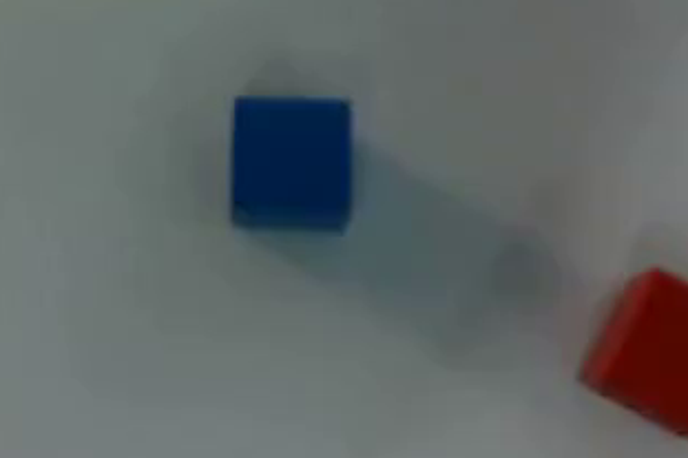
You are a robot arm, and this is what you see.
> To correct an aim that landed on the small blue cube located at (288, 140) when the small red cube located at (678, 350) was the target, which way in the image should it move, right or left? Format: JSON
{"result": "right"}
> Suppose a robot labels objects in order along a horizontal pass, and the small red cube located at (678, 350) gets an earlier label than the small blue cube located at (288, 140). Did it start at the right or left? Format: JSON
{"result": "right"}
